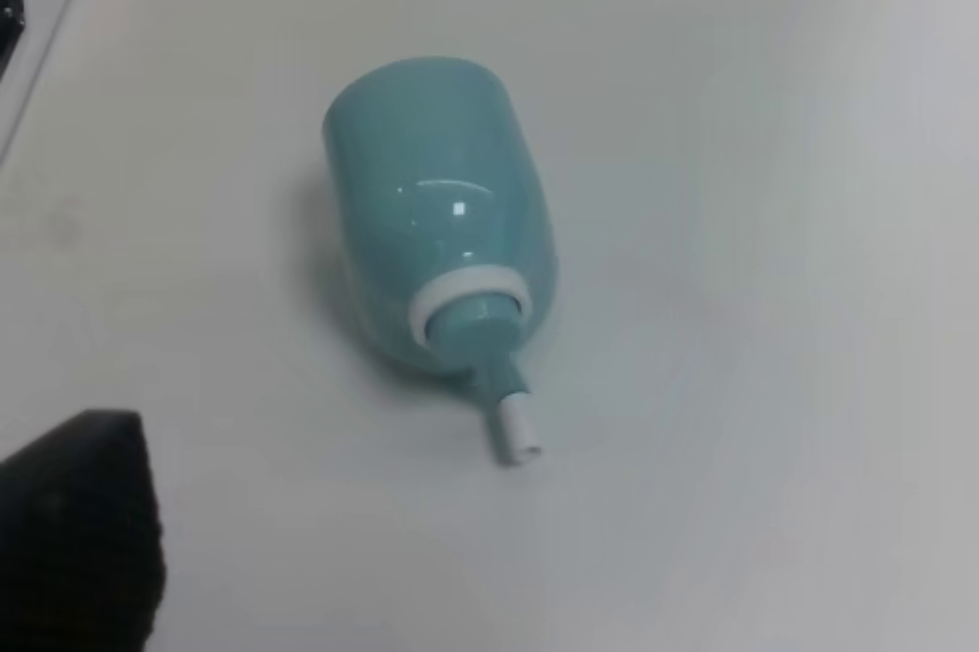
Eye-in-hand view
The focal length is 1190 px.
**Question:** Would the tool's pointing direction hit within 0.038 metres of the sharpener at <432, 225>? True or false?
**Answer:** False.

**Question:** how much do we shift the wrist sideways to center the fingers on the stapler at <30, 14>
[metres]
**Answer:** It's 0.235 metres to the left.

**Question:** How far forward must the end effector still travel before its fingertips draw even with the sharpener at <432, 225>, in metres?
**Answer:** Around 0.214 metres forward.

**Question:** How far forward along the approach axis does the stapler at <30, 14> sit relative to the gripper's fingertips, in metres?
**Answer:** 0.362 metres in the pointing direction.

